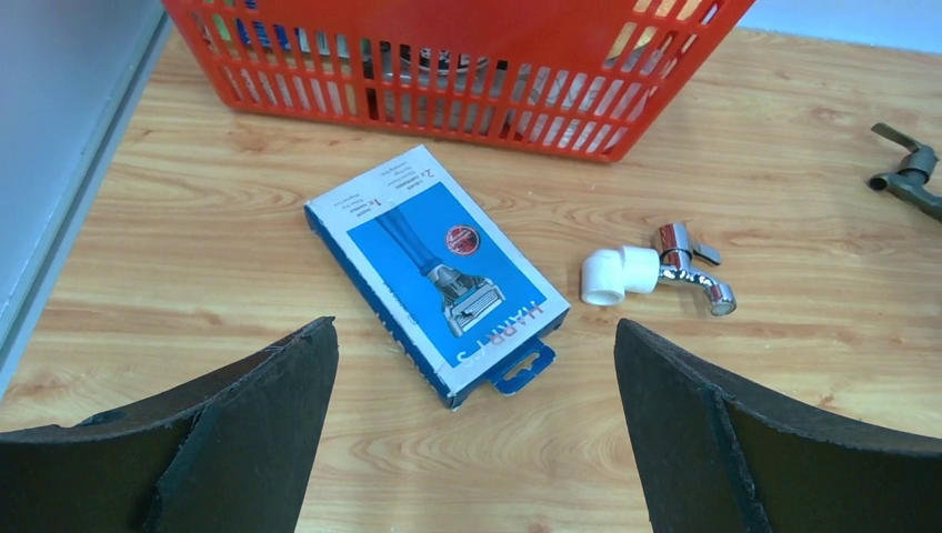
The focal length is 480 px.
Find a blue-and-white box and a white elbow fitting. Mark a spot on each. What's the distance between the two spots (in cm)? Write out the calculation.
Blue-and-white box: at (466, 302), depth ≈ 35.0 cm
White elbow fitting: at (619, 271), depth ≈ 37.8 cm
Difference in the image plane ≈ 12.2 cm
Depth difference = 37.8 - 35.0 = 2.8 cm
Straight-line distance = √(difference in the image plane² + depth difference²) = √(12.2² + 2.8²) = 12.5 cm
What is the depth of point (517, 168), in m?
0.458
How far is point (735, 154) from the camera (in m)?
0.514
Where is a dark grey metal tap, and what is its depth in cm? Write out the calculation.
Position in the image: (678, 249)
Edges: (653, 238), (736, 302)
Size in pixels = √((736 - 653)² + (302 - 238)²) = 105 px
Physical size ≈ 8.5 cm
Distance from the camera = focal length × physical size / size in pixels = 480 × 8.5 / 105 = 38.9 cm
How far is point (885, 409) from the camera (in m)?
0.391
